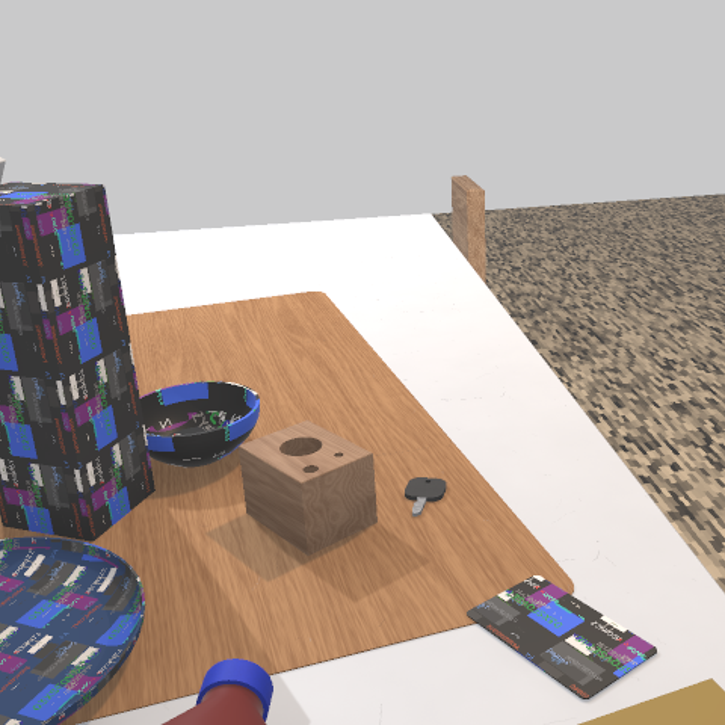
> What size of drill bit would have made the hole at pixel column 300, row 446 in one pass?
2.7 centimeters
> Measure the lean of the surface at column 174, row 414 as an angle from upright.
36 degrees
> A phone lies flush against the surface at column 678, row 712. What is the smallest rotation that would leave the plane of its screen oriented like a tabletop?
0 degrees
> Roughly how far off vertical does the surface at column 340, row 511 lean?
0 degrees
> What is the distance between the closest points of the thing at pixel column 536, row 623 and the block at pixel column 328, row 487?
10.5 centimeters
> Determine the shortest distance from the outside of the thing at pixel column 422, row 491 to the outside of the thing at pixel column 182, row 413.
12.4 centimeters
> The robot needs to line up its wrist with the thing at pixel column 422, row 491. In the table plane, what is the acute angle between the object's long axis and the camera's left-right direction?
74 degrees
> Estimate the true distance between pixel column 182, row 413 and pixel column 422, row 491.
21.7 centimeters
